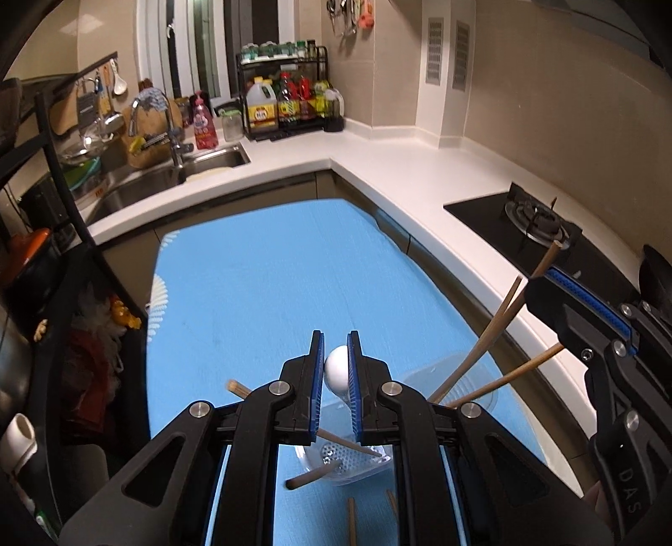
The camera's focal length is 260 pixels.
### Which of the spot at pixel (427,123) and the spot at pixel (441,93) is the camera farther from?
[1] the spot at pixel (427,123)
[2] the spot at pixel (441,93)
1

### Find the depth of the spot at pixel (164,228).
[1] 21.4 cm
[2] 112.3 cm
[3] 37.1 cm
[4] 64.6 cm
4

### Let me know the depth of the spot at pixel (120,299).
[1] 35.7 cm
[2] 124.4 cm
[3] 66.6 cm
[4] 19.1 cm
3

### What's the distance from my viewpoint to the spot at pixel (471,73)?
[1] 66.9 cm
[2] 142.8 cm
1

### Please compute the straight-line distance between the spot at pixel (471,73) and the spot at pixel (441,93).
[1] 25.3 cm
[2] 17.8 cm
2

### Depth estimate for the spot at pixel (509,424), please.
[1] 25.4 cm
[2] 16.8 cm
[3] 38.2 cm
1

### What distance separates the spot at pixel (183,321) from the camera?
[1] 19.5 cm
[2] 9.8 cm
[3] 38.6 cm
3

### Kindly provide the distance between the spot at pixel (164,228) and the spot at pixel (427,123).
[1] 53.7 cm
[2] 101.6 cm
2

